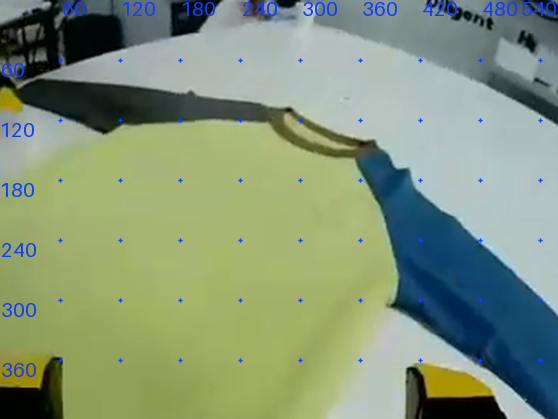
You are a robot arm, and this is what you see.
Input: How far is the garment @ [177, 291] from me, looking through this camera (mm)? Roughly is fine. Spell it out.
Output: two hundred twenty-five millimetres
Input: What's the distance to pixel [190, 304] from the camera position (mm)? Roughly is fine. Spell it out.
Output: two hundred nineteen millimetres
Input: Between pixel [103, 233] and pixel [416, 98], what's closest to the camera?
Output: pixel [103, 233]
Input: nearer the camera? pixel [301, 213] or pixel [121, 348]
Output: pixel [121, 348]
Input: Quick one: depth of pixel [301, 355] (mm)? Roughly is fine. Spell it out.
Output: two hundred two millimetres
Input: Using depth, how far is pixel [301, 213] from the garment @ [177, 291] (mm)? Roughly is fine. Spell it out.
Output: one hundred twenty-nine millimetres
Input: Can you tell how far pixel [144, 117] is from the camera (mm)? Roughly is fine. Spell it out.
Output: four hundred two millimetres
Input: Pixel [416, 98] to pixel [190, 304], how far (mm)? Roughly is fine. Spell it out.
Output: five hundred eighty millimetres
